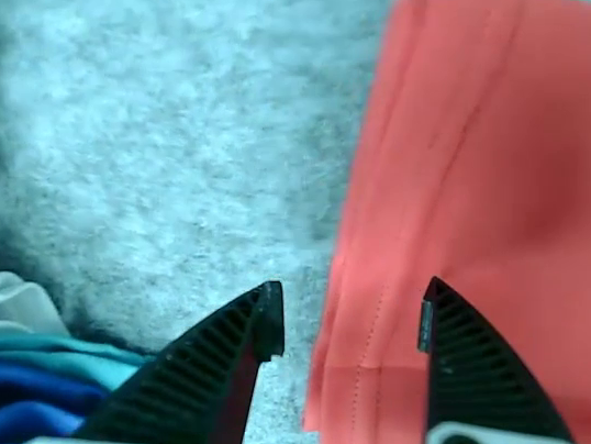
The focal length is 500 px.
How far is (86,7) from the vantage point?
101mm

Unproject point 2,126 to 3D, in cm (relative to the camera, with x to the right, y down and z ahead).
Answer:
(-6.6, -2.1, 11.4)

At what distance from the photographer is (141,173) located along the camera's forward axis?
0.119 m

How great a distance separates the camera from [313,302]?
0.140 m

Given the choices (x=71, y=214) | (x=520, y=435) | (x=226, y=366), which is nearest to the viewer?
(x=520, y=435)

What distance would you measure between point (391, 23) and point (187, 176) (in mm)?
57

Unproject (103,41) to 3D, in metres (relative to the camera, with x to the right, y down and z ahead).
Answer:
(-0.040, -0.037, 0.104)

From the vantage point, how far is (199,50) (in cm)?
10.5

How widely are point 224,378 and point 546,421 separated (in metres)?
0.056

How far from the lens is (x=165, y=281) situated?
13.6 cm

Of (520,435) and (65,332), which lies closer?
(520,435)

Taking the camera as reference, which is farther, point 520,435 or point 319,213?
point 319,213

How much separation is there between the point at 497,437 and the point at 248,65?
0.275 feet

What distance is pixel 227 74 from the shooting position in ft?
0.354

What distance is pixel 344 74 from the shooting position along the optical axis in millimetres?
108

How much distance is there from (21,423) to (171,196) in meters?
0.065

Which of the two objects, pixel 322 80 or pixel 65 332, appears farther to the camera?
pixel 65 332

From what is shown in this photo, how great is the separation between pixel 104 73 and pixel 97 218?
0.121ft

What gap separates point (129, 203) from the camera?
4.87 inches

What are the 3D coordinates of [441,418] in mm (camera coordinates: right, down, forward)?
(24, 32, 83)

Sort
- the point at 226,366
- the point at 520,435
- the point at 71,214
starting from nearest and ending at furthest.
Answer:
the point at 520,435 < the point at 226,366 < the point at 71,214

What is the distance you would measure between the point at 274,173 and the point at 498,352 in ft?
0.203

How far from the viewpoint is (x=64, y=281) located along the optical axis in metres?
0.135
